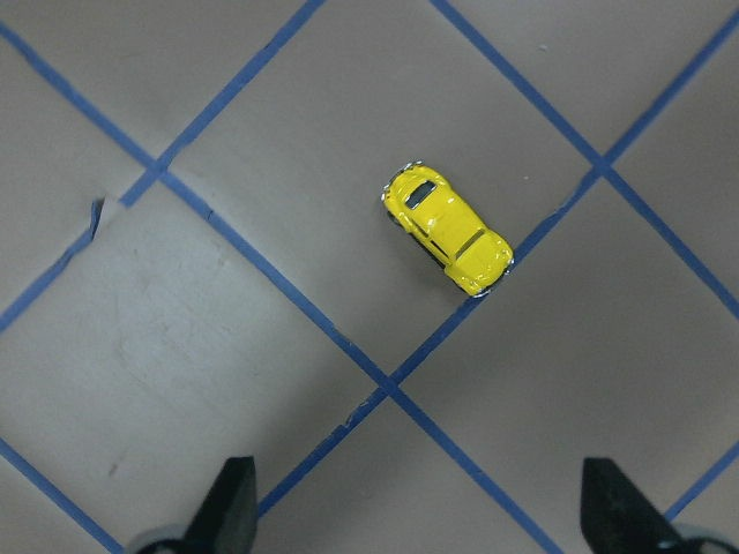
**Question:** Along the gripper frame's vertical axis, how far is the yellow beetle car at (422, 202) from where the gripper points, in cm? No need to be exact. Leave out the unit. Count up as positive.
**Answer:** +9

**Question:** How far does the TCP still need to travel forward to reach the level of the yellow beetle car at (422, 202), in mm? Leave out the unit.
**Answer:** 205

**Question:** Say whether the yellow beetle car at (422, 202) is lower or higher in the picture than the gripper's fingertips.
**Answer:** higher

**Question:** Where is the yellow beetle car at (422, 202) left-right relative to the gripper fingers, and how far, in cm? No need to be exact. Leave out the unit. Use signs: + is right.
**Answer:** +2

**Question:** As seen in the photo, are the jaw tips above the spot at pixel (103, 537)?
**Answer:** yes

